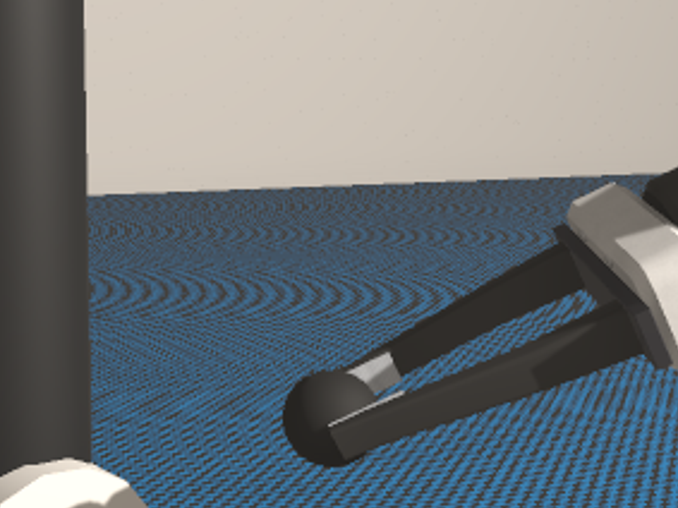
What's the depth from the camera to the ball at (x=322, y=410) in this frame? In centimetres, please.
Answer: 49.7
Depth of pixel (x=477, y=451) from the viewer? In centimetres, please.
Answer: 117.0
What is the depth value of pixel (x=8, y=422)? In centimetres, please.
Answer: 57.7
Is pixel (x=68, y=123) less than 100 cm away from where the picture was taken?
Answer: Yes
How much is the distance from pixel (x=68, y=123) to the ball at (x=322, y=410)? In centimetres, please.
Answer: 19.1
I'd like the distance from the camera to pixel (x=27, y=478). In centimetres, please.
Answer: 57.0
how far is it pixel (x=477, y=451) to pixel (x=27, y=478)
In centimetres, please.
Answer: 66.2
